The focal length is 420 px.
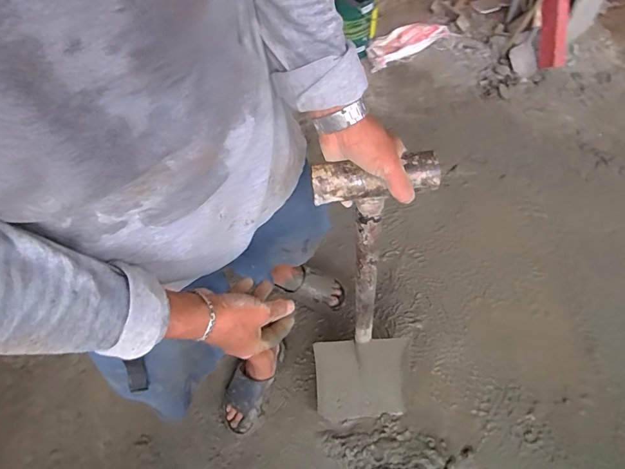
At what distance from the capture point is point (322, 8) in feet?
1.27

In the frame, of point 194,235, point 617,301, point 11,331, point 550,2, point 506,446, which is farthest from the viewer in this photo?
point 550,2

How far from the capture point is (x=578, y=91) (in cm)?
163.1

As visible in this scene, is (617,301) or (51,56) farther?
(617,301)

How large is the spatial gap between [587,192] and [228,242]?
4.456ft

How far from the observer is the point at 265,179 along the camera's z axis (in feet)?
1.66

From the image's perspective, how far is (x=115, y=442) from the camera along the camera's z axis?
114.2 cm

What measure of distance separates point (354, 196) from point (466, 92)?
1403 millimetres

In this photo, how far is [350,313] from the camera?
1.23m

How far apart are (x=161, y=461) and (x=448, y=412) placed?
29.70 inches

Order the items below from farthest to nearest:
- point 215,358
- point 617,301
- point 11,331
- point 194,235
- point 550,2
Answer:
point 550,2 > point 617,301 > point 215,358 > point 194,235 > point 11,331

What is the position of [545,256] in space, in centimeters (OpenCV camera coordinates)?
(74.1, 7.1, 130.9)

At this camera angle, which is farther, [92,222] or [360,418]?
[360,418]

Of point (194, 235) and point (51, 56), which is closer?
point (51, 56)

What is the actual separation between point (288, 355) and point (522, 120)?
1195 mm

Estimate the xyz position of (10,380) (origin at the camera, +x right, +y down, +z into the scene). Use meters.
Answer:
(-0.871, 0.422, 1.258)

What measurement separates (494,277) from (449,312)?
7.68 inches

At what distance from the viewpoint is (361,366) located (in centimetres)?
103.2

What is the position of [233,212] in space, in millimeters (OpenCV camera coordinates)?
(-92, -26, 497)

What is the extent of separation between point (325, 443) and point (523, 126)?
4.189 ft

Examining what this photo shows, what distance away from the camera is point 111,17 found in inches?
7.59

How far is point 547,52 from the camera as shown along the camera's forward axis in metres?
1.64

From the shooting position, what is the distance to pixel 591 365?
1.14m
